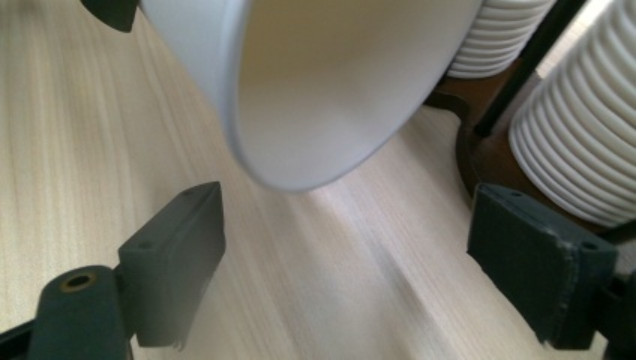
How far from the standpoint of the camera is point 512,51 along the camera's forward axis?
0.169m

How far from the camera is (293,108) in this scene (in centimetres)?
10.2

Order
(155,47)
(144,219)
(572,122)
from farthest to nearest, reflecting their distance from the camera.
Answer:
(155,47), (144,219), (572,122)

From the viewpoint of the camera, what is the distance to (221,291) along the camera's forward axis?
126mm

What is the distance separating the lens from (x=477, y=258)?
0.309 feet

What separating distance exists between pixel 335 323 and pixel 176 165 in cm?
10.0

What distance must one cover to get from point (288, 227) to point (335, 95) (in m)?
0.061

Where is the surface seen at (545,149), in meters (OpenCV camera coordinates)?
(0.094, -0.012, 0.133)

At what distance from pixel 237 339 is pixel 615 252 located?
11.1 centimetres

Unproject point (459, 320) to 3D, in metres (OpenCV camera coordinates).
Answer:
(0.054, 0.054, 0.124)

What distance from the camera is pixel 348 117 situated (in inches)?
4.21

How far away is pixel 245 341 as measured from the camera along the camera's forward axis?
0.385ft

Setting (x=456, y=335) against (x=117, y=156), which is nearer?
(x=456, y=335)

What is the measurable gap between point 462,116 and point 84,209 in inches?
7.40

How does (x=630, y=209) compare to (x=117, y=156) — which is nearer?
(x=630, y=209)

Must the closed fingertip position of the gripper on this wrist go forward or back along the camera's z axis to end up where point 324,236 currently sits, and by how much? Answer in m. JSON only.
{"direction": "forward", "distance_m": 0.027}

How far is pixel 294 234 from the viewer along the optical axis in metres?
0.139

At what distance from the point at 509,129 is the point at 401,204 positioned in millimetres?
68

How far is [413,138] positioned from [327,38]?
3.12 inches

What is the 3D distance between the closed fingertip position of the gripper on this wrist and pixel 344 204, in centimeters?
3.5

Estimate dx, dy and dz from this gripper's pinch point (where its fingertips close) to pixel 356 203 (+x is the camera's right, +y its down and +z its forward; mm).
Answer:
(9, 4, 36)

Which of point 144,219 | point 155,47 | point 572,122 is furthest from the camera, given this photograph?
point 155,47

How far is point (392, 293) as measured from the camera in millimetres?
128

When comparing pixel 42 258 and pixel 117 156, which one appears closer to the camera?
pixel 42 258

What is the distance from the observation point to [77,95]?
174 millimetres

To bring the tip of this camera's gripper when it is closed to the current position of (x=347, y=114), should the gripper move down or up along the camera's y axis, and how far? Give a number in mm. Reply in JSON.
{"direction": "up", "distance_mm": 28}

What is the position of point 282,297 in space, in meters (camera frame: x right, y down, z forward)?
(-0.013, 0.046, 0.126)
